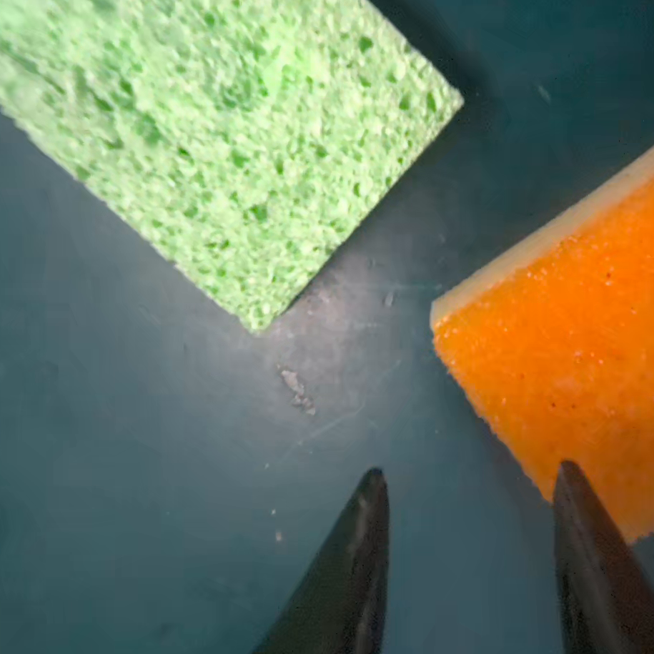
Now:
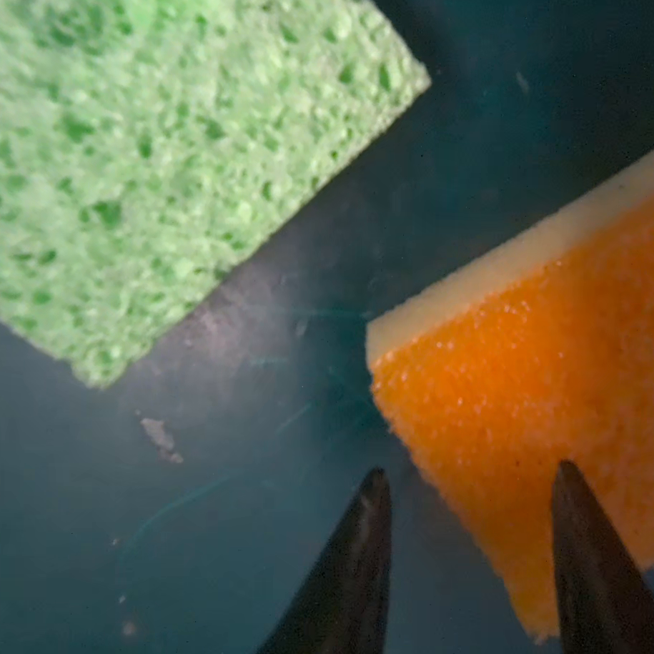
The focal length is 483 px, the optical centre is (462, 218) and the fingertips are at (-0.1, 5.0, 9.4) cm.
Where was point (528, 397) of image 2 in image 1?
[556, 348]
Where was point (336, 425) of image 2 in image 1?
[422, 376]
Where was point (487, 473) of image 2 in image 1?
[528, 412]
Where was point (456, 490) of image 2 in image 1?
[504, 425]
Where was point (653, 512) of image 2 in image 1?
out of view
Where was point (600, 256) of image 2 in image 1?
[603, 231]
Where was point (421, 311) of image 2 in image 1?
[476, 278]
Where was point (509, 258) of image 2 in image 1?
[543, 233]
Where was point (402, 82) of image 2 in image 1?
[444, 104]
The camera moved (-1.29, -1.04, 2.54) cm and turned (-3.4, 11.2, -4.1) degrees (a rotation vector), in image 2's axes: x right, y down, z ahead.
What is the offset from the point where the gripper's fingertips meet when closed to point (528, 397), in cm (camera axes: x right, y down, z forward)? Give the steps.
Match in image 1: (556, 348)
Lens distortion: small
Without the rotation = (556, 348) rotated by (3.4, -11.2, 4.1) degrees = (452, 319)
Shift in y = 319 − 397 = -78 px
Pixels from centre = 319 − 218 = 101 px
Depth = (focal length × move down − pixels from centre × move ahead) / shift = (483 × (-1.04) − 101 × 2.54) / (-78) = (-502.32 − 256.54) / (-78) = -758.86 / (-78) = 9.7 cm
Right of the camera ≈ 1.3 cm
Down from the camera ≈ 3.4 cm
Offset = (right, down, depth) − fingertips = (1.3, 3.4, 9.7) − (-0.1, 5.0, 9.4) = (1.4, -1.6, 0.3) cm
Would the fingertips close on that exact spot? maybe
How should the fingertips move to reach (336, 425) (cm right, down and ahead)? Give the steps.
Match in image 1: (422, 376)
Lens distortion: small
Without the rotation = (422, 376) rotated by (3.4, -11.2, 4.1) degrees = (315, 343)
Shift in y = 343 − 425 = -82 px
Pixels from centre = 343 − 218 = 125 px
Depth = (focal length × move down − pixels from centre × move ahead) / shift = (483 × (-1.04) − 125 × 2.54) / (-82) = (-502.32 − 317.5) / (-82) = -819.82 / (-82) = 10.0 cm
Right of the camera ≈ -2.6 cm
Down from the camera ≈ 4.0 cm
Offset = (right, down, depth) − fingertips = (-2.6, 4.0, 10.0) − (-0.1, 5.0, 9.4) = (-2.5, -1.0, 0.6) cm
Would the fingertips close on that exact spot? maybe
